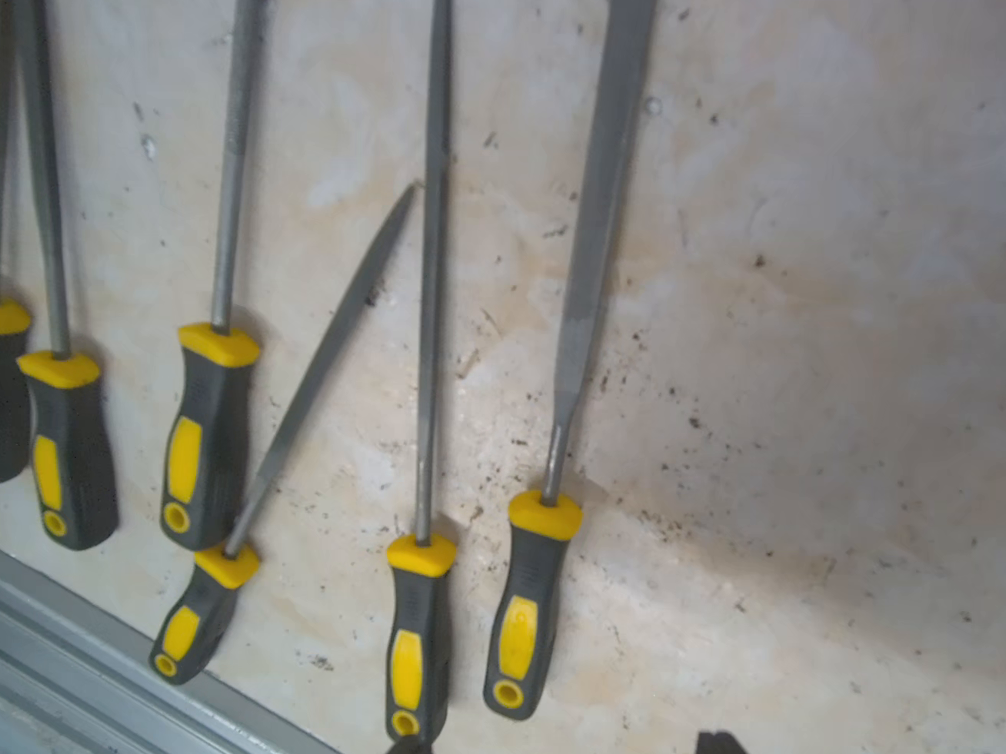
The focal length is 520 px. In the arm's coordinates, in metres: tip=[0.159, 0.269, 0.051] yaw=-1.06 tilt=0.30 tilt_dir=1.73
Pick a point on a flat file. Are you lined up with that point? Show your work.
Flat file: at (574, 343)
Where the gripper would land: (616, 595)
Gap right in the picture ≈ -0.010 m
Gap up in the picture ≈ 0.060 m
Picture right, in the arm's axes = (cos(yaw), sin(yaw)) = (cos(-1.06), sin(-1.06)) = (0.489, -0.872)
Picture up, in the arm's axes = (-sin(yaw), cos(yaw)) = (0.872, 0.489)
Move = gap right * picture right + gap up * picture up = -0.010 * (0.489, -0.872) + 0.060 * (0.872, 0.489) = (0.047, 0.038) m
Goal = tip + move = (0.159, 0.269) + (0.047, 0.038) = (0.206, 0.307) m
Distance to move = sqrt(0.047^2 + 0.038^2) = 0.060 m
Lined up (within 0.02 m)? 0.060 >= 0.02, so no
